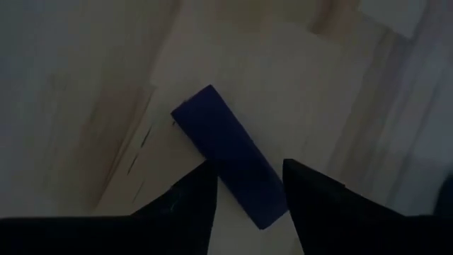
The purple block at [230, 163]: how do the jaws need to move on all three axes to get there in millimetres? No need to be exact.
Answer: Travel 10 mm left, 0 mm up and 4 mm forward.
